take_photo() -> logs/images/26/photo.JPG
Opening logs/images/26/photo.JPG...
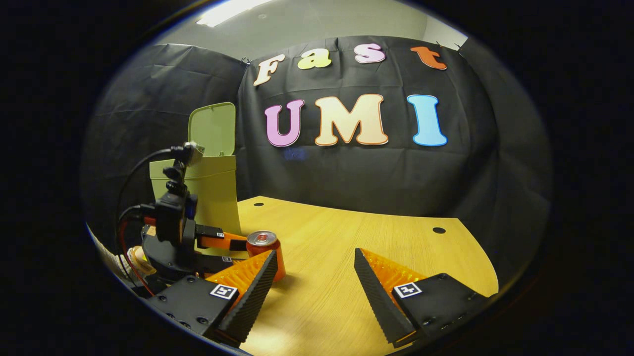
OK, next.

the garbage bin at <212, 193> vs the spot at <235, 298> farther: The garbage bin at <212, 193>.
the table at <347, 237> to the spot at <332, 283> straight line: 22 centimeters.
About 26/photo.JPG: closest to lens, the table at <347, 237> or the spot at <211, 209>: The spot at <211, 209>.
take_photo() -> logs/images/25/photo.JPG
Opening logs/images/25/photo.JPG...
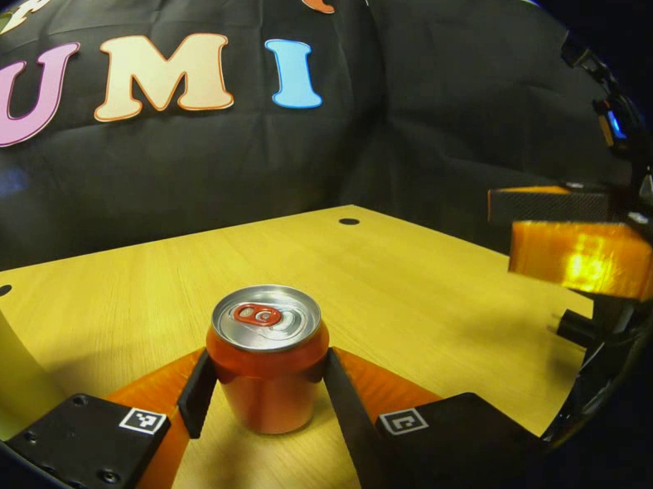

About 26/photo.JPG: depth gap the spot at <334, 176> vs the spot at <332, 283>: 47 centimeters.
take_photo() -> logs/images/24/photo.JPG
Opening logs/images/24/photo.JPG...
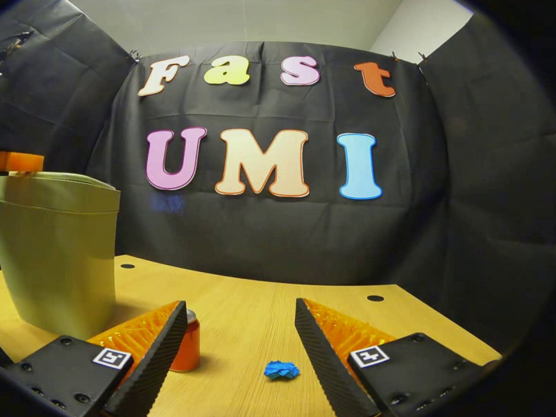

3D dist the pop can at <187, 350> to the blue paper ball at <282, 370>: 14 centimeters.
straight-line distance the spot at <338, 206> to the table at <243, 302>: 48 centimeters.
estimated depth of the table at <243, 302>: 54 centimeters.
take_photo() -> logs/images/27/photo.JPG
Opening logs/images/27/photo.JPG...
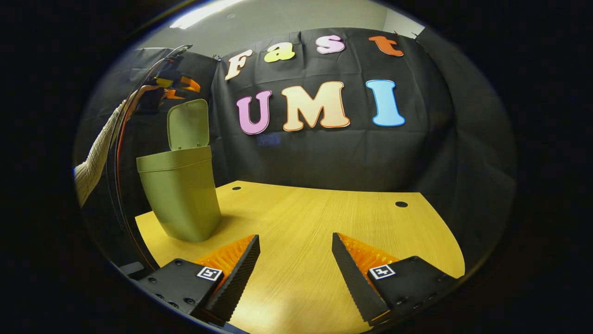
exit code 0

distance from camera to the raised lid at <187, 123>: 37 centimeters.
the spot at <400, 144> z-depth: 55 centimeters.
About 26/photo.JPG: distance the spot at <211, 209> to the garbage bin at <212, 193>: 4 centimeters.
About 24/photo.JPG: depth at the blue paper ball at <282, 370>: 25 centimeters.
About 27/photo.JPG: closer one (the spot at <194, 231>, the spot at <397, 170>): The spot at <194, 231>.
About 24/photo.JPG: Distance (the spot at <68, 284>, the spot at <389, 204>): 92 centimeters.
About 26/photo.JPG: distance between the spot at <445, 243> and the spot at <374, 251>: 25 centimeters.
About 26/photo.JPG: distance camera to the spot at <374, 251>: 39 centimeters.
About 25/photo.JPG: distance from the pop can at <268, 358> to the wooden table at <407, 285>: 33 centimeters.
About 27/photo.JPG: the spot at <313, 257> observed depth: 30 centimeters.
